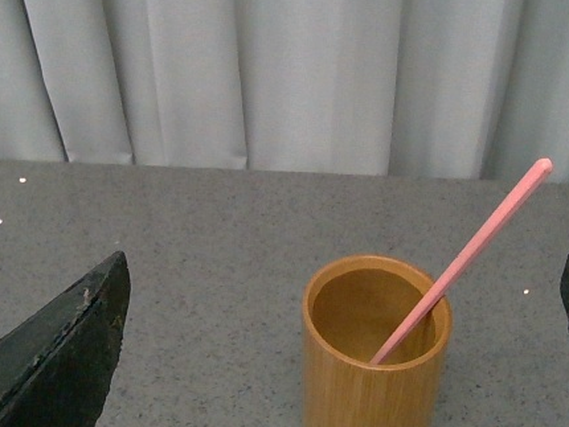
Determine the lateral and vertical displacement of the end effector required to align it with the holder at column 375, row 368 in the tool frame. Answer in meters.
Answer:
right: 0.033 m / down: 0.157 m
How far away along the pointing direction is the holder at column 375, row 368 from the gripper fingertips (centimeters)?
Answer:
roughly 9.7 cm
